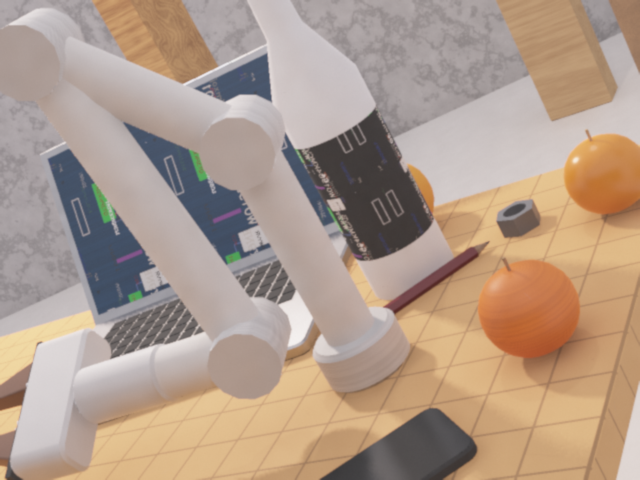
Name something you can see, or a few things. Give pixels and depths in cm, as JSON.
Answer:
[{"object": "pencil", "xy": [435, 278], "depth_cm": 85.9}]

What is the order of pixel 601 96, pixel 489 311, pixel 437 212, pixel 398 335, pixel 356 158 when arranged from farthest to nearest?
pixel 601 96 → pixel 437 212 → pixel 356 158 → pixel 398 335 → pixel 489 311

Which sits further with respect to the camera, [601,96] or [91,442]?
[601,96]

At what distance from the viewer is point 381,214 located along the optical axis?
2.785ft

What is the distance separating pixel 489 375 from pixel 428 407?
0.046 metres

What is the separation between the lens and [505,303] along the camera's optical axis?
0.661 meters

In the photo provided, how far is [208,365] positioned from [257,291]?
30.7cm

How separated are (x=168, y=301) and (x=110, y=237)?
0.107 meters

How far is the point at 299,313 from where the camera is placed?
0.924 metres

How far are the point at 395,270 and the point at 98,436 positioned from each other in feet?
1.014

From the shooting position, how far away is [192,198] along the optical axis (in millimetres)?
1134

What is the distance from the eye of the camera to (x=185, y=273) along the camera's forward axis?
0.717 metres

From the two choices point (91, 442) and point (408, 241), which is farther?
point (408, 241)

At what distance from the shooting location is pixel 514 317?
65.7 cm

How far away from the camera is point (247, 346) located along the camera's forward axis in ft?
2.333

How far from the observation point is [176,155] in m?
1.139

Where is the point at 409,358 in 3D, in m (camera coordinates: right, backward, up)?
(0.066, -0.775, -0.088)

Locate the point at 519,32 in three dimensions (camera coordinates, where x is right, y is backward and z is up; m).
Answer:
(0.626, -3.280, 0.651)
